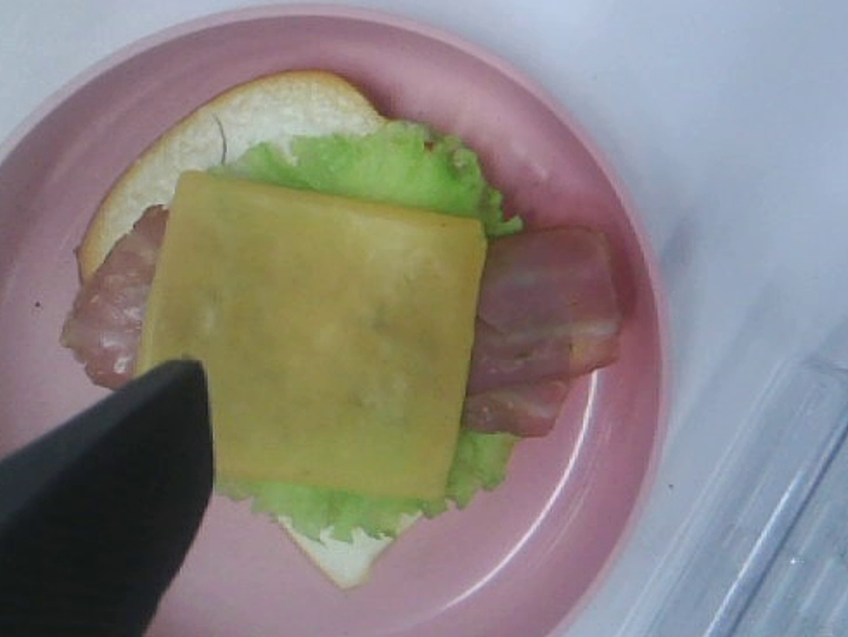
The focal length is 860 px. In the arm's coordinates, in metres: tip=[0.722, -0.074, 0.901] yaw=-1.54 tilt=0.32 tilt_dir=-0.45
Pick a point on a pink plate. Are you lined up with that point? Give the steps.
Pink plate: pixel (494, 573)
Where the gripper would land: (465, 276)
Error right in the image ≈ 0.011 m
Error up in the image ≈ -0.098 m
Image right, in the arm's axes = (cos(yaw), sin(yaw)) = (cos(-1.54), sin(-1.54)) = (0.031, -1.000)
Image up, in the arm's axes = (-sin(yaw), cos(yaw)) = (1.000, 0.031)
Move = error right × image right + error up × image up = 0.011 × (0.031, -1.000) + (-0.098) × (1.000, 0.031) = (-0.098, -0.014) m
Goal = tip + move = (0.722, -0.074) + (-0.098, -0.014) = (0.624, -0.088) m
Length of the move = √((-0.098)² + (-0.014)²) = 0.099 m
Lined up (within 0.02 m)? 0.099 ≥ 0.02, so no
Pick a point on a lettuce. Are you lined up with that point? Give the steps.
Lettuce: pixel (400, 165)
Where the gripper would land: (465, 276)
Error right in the image ≈ -0.018 m
Error up in the image ≈ 0.031 m
Image right, in the arm's axes = (cos(yaw), sin(yaw)) = (cos(-1.54), sin(-1.54)) = (0.031, -1.000)
Image up, in the arm's axes = (-sin(yaw), cos(yaw)) = (1.000, 0.031)
Move = error right × image right + error up × image up = -0.018 × (0.031, -1.000) + 0.031 × (1.000, 0.031) = (0.030, 0.019) m
Goal = tip + move = (0.722, -0.074) + (0.030, 0.019) = (0.752, -0.055) m
Length of the move = √(0.030² + 0.019²) = 0.036 m
Lined up (within 0.02 m)? 0.036 ≥ 0.02, so no
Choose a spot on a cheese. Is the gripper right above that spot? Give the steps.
Cheese: pixel (324, 308)
Where the gripper would land: (465, 276)
Error right in the image ≈ -0.039 m
Error up in the image ≈ -0.009 m
Image right, in the arm's axes = (cos(yaw), sin(yaw)) = (cos(-1.54), sin(-1.54)) = (0.031, -1.000)
Image up, in the arm's axes = (-sin(yaw), cos(yaw)) = (1.000, 0.031)
Move = error right × image right + error up × image up = -0.039 × (0.031, -1.000) + (-0.009) × (1.000, 0.031) = (-0.010, 0.039) m
Goal = tip + move = (0.722, -0.074) + (-0.010, 0.039) = (0.712, -0.035) m
Length of the move = √((-0.010)² + 0.039²) = 0.040 m
Lined up (within 0.02 m)? 0.040 ≥ 0.02, so no
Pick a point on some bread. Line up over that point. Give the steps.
Bread: pixel (282, 106)
Where the gripper would land: (465, 276)
Error right in the image ≈ -0.051 m
Error up in the image ≈ 0.048 m
Image right, in the arm's axes = (cos(yaw), sin(yaw)) = (cos(-1.54), sin(-1.54)) = (0.031, -1.000)
Image up, in the arm's axes = (-sin(yaw), cos(yaw)) = (1.000, 0.031)
Move = error right × image right + error up × image up = -0.051 × (0.031, -1.000) + 0.048 × (1.000, 0.031) = (0.046, 0.052) m
Goal = tip + move = (0.722, -0.074) + (0.046, 0.052) = (0.768, -0.022) m
Length of the move = √(0.046² + 0.052²) = 0.069 m
Already lined up (within 0.02 m)? 0.069 ≥ 0.02, so no
